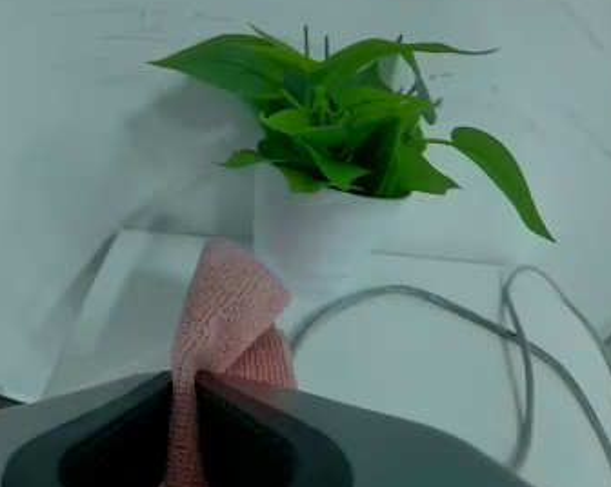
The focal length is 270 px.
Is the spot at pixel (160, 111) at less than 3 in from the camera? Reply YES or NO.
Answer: NO
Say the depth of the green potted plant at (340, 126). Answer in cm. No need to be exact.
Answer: Roughly 13 cm
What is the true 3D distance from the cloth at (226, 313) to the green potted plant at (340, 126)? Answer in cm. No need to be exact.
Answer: Roughly 10 cm
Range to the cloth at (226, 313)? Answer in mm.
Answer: Roughly 111 mm
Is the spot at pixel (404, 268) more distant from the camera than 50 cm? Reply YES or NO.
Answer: NO
